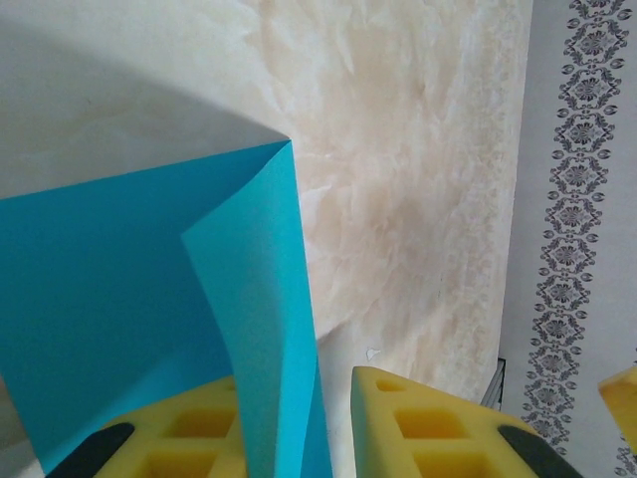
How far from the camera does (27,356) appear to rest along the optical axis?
0.077m

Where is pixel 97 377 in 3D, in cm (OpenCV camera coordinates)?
(-4.8, 3.1, 8.7)

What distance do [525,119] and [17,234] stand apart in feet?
2.173

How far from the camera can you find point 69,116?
7.9 cm

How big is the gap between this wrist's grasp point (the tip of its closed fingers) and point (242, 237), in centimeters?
4.7

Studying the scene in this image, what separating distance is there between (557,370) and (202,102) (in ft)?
2.305

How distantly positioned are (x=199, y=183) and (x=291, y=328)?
0.063 metres

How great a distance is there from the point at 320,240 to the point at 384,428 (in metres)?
0.101

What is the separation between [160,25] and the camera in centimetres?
9.3

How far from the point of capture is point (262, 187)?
12.2cm

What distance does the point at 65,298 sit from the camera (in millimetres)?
80

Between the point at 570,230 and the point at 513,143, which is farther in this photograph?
the point at 570,230

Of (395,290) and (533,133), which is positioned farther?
(533,133)

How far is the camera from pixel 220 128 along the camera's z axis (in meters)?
0.111

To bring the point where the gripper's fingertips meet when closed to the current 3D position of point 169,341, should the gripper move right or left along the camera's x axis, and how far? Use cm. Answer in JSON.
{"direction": "left", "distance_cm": 3.8}

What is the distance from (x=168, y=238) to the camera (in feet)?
0.323

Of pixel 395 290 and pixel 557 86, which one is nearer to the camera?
pixel 395 290

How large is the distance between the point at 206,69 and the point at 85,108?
0.036 m

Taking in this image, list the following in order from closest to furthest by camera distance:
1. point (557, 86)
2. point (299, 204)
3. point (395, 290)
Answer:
point (299, 204) < point (395, 290) < point (557, 86)

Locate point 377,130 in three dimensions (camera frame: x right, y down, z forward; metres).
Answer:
(0.032, -0.054, 0.190)

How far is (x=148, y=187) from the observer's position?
93mm

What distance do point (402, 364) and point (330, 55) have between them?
0.193 metres

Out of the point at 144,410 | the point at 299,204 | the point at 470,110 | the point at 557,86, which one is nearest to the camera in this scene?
the point at 144,410

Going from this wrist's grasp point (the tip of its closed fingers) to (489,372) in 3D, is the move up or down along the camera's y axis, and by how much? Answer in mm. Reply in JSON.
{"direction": "down", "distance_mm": 150}

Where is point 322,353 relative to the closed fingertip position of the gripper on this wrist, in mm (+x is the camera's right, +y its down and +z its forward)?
(4, 14, 78)

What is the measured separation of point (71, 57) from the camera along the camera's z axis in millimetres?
78

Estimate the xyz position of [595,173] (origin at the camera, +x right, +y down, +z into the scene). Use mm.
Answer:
(402, -97, 548)
